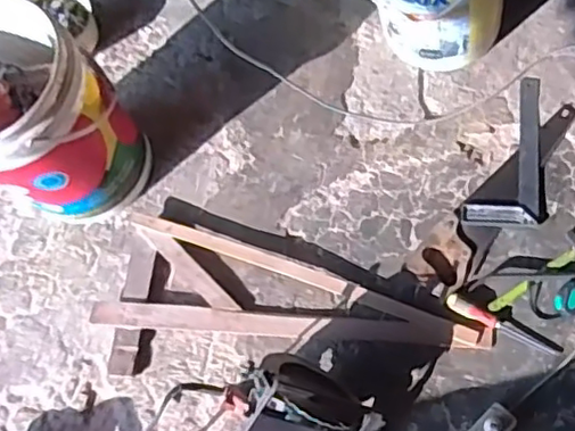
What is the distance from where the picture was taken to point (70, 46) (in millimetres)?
1339

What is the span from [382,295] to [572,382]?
410 mm

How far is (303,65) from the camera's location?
5.297 ft

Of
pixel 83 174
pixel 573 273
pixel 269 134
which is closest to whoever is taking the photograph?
pixel 573 273

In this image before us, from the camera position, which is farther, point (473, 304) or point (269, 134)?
point (269, 134)

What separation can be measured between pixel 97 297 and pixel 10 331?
7.80 inches

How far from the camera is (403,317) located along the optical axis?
4.310 feet

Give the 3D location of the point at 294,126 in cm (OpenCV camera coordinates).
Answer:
(2.6, -18.9, 156.3)

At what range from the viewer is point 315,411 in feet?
3.813

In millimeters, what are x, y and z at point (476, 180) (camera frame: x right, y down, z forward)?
(399, -75, 1406)

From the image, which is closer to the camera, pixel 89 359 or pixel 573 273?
pixel 573 273

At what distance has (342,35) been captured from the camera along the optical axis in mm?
1618

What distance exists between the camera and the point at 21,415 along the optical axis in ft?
4.784

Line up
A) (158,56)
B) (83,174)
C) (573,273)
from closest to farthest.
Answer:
(573,273)
(83,174)
(158,56)

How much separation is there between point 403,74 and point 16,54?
2.488 ft

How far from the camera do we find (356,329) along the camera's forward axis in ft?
4.392

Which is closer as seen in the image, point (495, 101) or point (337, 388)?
point (337, 388)

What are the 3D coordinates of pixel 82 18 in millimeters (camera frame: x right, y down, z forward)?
(-437, -431, 1749)

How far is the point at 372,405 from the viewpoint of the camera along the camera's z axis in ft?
4.111

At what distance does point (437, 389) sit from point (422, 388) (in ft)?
0.094

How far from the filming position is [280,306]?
139.4 centimetres

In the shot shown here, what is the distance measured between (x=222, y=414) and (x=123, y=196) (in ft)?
1.683

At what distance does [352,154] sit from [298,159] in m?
0.118
